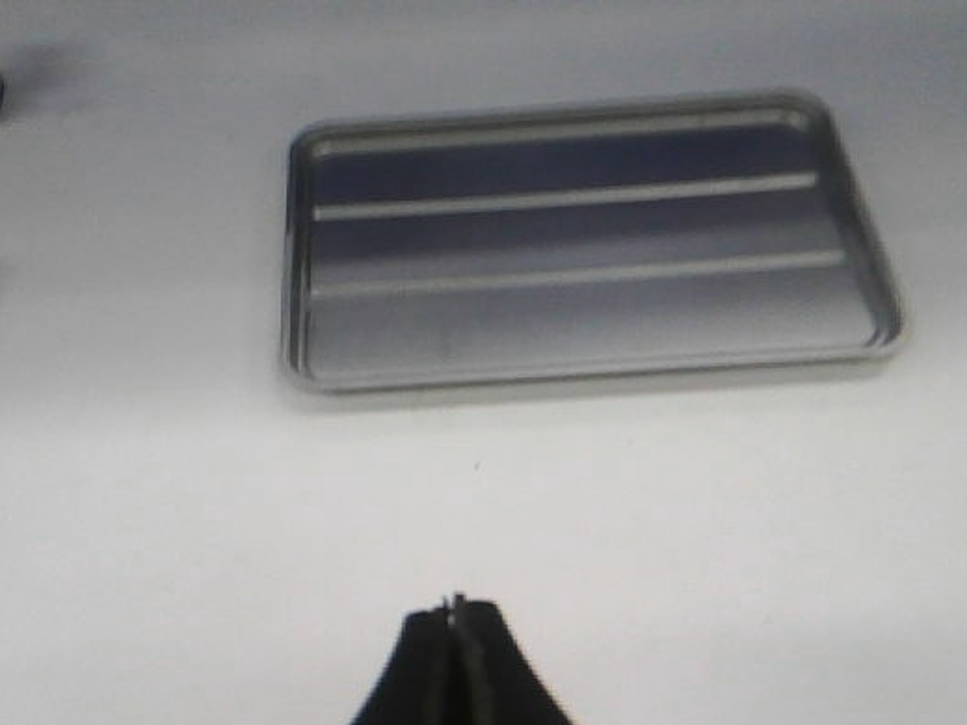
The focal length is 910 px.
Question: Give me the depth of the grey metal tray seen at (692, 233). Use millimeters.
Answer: Approx. 379 millimeters.

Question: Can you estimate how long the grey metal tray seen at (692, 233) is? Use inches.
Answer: Approx. 9.3 inches.

